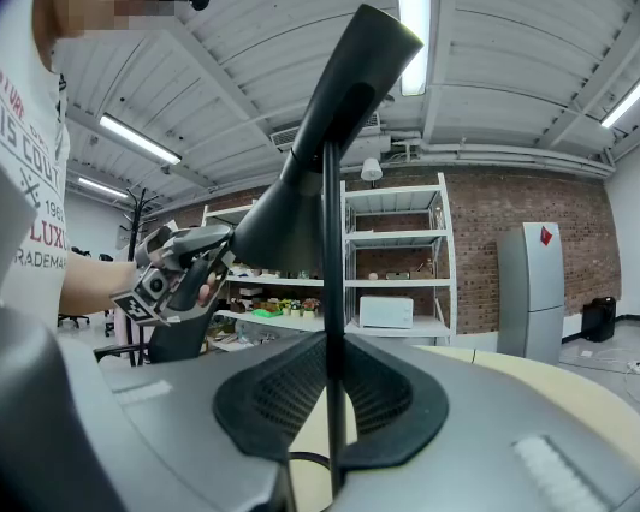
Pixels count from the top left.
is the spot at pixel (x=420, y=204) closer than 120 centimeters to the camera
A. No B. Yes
A
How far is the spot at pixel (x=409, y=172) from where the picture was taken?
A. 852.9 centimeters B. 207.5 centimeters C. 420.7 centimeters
B
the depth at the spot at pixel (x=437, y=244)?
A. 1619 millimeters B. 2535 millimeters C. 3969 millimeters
A
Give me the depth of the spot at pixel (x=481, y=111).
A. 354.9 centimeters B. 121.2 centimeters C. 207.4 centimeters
B
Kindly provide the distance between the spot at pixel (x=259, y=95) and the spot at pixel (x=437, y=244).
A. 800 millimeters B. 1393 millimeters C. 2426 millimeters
C
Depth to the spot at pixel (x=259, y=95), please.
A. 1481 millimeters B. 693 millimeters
A
